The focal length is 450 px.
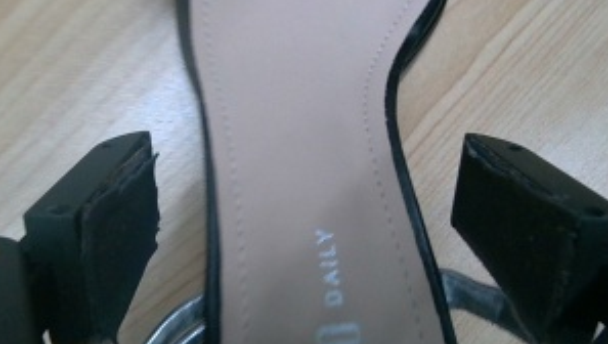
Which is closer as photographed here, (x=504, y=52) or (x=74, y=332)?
(x=74, y=332)

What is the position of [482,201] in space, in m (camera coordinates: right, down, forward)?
(0.038, 0.006, 0.096)

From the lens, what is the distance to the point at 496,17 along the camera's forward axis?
0.155 metres

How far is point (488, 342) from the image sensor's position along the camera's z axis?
14.2 centimetres

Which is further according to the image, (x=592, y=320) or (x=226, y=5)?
(x=226, y=5)

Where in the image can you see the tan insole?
(306, 127)

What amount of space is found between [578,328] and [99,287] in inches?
3.21

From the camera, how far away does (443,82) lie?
0.149 metres

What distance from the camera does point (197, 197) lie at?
13.3cm

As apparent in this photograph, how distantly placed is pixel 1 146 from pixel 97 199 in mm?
77

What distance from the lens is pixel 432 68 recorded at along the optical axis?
14.9cm

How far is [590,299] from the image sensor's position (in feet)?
0.248

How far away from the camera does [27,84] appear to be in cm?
12.9

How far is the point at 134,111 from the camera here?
133mm

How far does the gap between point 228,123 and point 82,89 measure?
4.8cm

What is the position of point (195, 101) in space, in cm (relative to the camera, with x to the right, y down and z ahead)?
(-3.4, -2.2, 13.6)

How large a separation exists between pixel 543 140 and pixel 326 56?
0.261 ft
